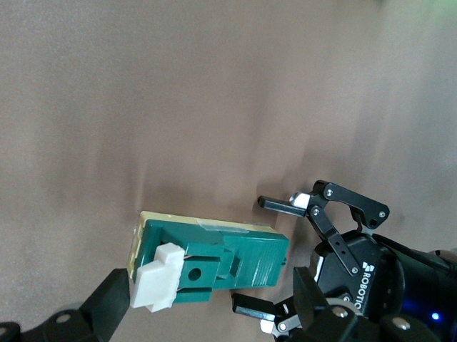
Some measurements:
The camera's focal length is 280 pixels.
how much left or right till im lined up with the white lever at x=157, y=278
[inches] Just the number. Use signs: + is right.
-1.2
